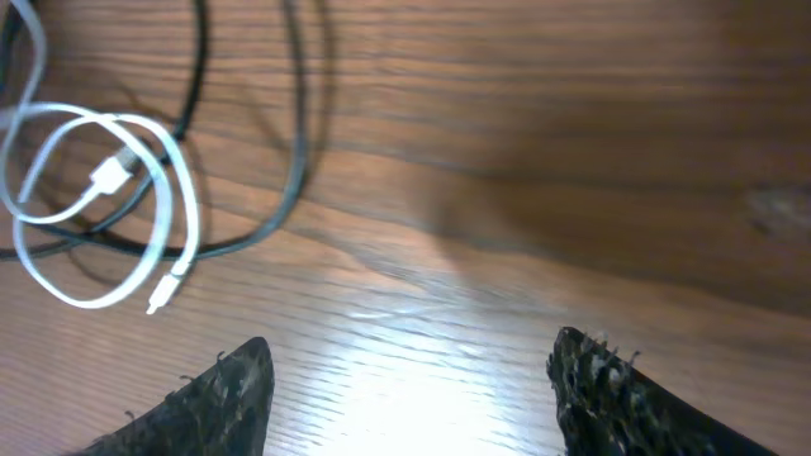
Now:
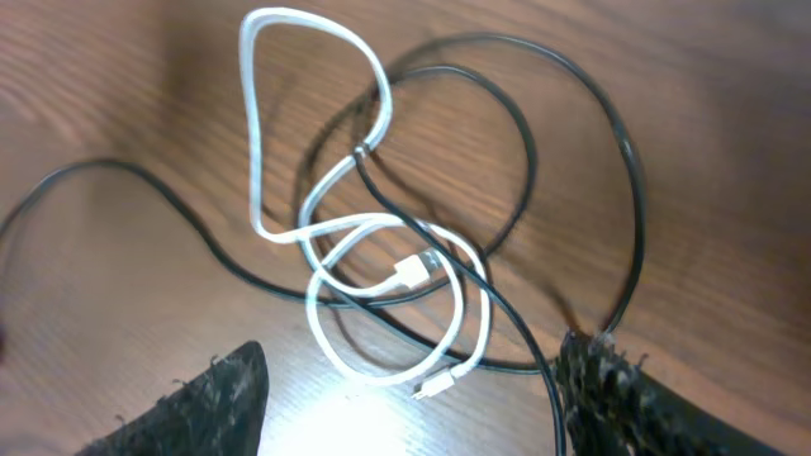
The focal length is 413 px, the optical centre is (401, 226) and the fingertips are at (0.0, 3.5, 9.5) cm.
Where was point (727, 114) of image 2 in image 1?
out of view
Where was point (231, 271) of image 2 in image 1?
out of view
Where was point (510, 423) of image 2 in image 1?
[255, 304]
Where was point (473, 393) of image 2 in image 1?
[213, 286]
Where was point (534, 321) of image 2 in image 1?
[250, 180]
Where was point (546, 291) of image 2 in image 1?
[253, 142]
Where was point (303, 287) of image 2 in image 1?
[11, 241]
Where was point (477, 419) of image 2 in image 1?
[228, 315]
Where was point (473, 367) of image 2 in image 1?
[195, 258]
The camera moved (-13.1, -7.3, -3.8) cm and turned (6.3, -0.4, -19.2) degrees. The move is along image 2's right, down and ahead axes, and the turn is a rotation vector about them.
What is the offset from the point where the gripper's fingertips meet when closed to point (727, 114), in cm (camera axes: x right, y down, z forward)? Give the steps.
Same point in image 1: out of view, so can't triangulate
Estimated depth ≈ 21.8 cm
Right of the camera ≈ 17.5 cm
Down from the camera ≈ -6.0 cm
From the fingertips = (right, down, depth) - fingertips = (17.5, -6.0, 21.8) - (0.0, 3.5, 9.5) = (17.5, -9.5, 12.3) cm
If I closed now, would that point be between the fingertips? no
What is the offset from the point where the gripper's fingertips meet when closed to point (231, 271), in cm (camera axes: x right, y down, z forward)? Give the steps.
Same point in image 1: out of view, so can't triangulate
Estimated depth ≈ 27.1 cm
Right of the camera ≈ -11.3 cm
Down from the camera ≈ 3.0 cm
From the fingertips = (right, down, depth) - fingertips = (-11.3, 3.0, 27.1) - (0.0, 3.5, 9.5) = (-11.3, -0.5, 17.6) cm
If I closed now, would that point be between the fingertips? no
